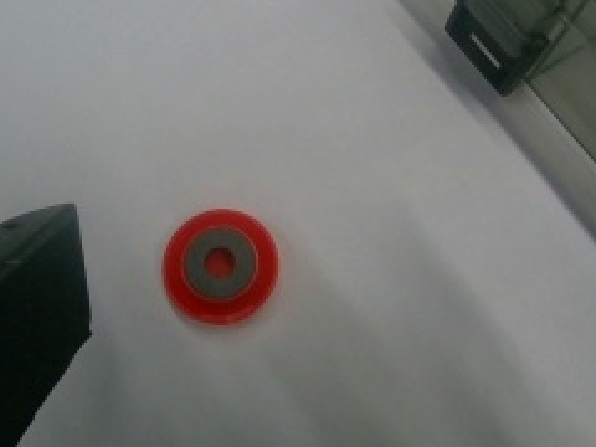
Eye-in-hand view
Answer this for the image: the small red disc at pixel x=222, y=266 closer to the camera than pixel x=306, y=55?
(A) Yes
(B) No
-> (A) Yes
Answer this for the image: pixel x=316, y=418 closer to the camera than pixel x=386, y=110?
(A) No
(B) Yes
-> (B) Yes
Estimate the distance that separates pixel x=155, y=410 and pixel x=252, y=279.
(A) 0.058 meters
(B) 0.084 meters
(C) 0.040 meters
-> (C) 0.040 meters
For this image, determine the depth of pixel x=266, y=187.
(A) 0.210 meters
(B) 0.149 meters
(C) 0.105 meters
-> (B) 0.149 meters
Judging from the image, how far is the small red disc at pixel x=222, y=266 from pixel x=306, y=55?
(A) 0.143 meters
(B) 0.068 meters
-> (B) 0.068 meters
